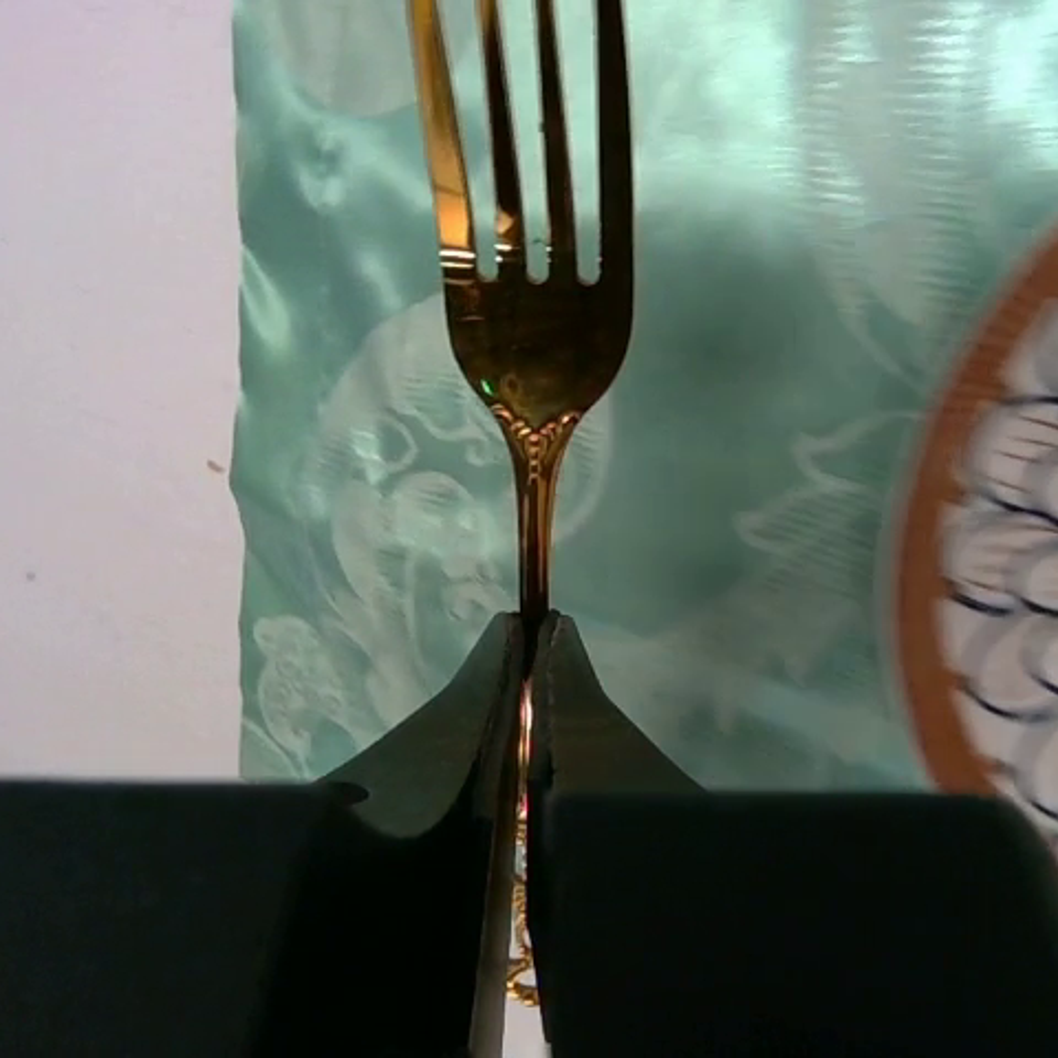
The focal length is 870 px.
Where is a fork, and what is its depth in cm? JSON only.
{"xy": [541, 342], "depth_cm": 12.1}
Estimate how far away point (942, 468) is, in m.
0.167
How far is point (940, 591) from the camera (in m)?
0.177
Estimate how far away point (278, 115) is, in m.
0.227
